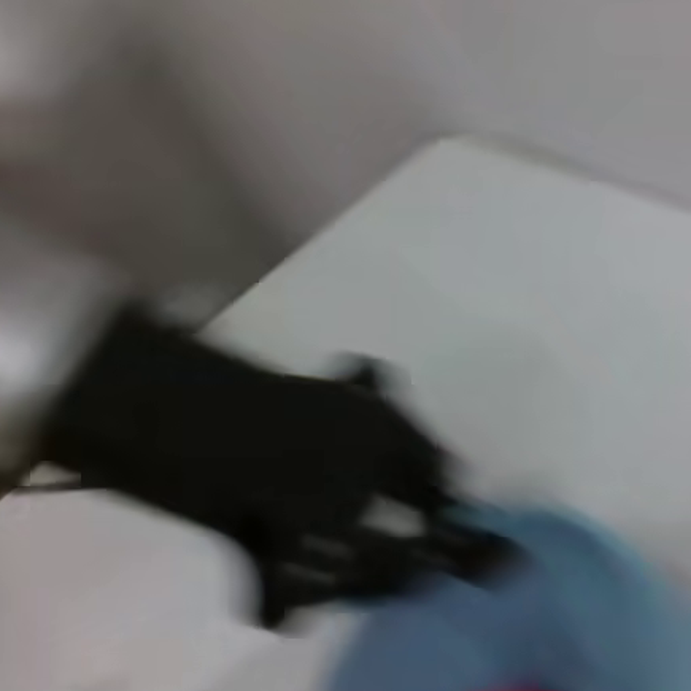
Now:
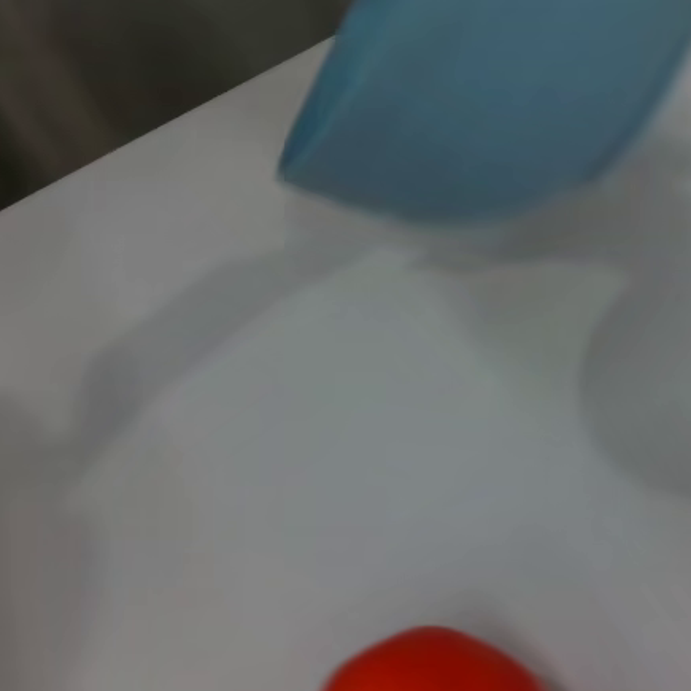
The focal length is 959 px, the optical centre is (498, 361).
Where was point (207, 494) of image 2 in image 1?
out of view
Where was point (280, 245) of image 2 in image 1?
[222, 546]
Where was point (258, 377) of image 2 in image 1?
out of view
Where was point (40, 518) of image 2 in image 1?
out of view
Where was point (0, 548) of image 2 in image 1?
out of view
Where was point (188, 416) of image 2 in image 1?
out of view
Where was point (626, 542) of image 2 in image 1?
out of view
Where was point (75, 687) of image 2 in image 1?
out of view
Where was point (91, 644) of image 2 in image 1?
out of view
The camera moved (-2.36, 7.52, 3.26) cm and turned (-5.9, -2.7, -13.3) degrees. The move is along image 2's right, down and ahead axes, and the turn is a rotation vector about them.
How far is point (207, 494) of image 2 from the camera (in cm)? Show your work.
Match in image 1: out of view, so can't triangulate
Depth by eye ≈ 40.7 cm
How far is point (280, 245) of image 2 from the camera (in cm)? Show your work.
Match in image 1: (222, 546)
Lens distortion: small
Corrected for the turn = (222, 546) rotated by (5.9, 2.7, 13.3) degrees = (250, 383)
Disparity in y = 383 − 245 = 138 px
Pixels from centre = 383 − 361 = 22 px
Depth = (focal length × move down − pixels from centre × move ahead) ÷ disparity = (959 × 7.52 − 22 × 3.26) ÷ 138 = (7211.68 − 71.72) ÷ 138 = 7139.96 ÷ 138 = 51.7 cm
